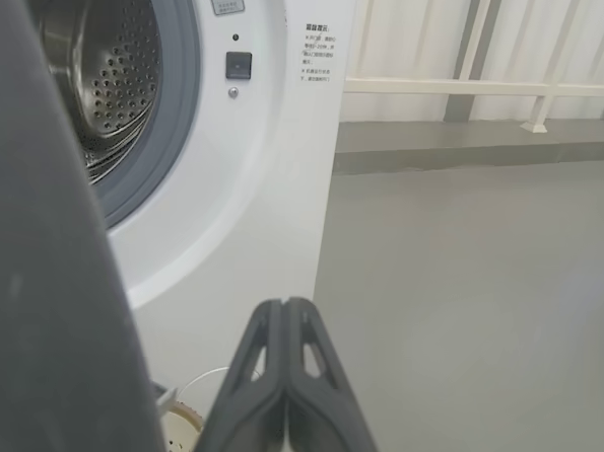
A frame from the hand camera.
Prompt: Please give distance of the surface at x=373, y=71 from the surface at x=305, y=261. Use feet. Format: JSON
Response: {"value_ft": 3.4}

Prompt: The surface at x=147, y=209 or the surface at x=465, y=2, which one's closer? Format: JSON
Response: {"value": "surface at x=147, y=209"}

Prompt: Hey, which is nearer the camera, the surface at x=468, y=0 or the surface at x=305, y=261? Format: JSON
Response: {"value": "surface at x=305, y=261"}

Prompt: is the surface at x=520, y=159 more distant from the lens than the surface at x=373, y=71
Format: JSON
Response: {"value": true}

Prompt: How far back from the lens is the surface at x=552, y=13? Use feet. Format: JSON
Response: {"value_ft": 5.1}

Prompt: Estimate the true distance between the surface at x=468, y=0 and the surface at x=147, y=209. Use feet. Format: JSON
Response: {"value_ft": 4.3}

